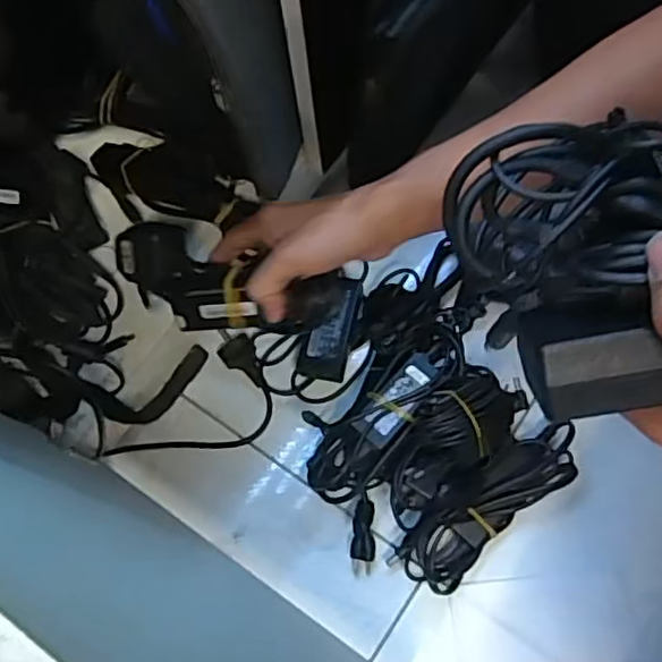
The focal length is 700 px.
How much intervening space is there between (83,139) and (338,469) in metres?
0.413

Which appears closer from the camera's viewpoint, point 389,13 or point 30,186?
point 389,13

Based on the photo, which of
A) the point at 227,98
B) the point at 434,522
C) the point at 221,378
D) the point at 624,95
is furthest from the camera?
the point at 221,378

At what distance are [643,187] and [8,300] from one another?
1.606 feet

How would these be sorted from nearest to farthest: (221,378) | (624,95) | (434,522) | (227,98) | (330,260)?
(624,95), (330,260), (227,98), (434,522), (221,378)

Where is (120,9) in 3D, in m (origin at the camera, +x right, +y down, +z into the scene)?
(-0.153, -0.234, 0.511)

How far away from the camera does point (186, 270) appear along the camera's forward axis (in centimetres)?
56.9

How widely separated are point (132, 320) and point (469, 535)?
368 mm

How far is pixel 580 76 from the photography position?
1.373 ft

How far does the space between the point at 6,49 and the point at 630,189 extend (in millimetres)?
600

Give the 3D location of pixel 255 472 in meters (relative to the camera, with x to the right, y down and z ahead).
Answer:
(-0.076, 0.142, 0.705)

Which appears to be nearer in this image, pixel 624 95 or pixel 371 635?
pixel 624 95

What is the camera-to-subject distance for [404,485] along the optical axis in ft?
2.067

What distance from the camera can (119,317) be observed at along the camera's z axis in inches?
25.51

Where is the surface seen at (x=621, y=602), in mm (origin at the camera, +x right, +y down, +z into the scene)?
(267, 249, 646)

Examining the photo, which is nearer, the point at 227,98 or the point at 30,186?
the point at 227,98

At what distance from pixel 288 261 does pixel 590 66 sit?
0.220m

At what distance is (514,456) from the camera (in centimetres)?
64.8

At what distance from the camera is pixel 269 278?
0.475 meters

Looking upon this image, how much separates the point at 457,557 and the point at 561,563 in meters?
0.105

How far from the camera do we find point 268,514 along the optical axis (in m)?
0.690

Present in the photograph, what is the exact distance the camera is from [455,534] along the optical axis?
2.110ft

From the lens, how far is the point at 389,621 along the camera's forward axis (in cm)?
64.2
